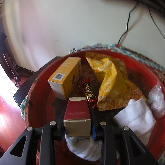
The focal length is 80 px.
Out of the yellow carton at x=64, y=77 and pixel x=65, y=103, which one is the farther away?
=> Pixel x=65, y=103
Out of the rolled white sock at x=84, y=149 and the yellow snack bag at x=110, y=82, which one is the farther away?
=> The yellow snack bag
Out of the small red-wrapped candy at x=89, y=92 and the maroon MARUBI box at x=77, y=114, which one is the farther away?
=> The small red-wrapped candy
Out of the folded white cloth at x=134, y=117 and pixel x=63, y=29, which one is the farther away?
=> Pixel x=63, y=29
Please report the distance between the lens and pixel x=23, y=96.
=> ~33.5 centimetres
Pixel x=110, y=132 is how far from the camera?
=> ~5.8 centimetres
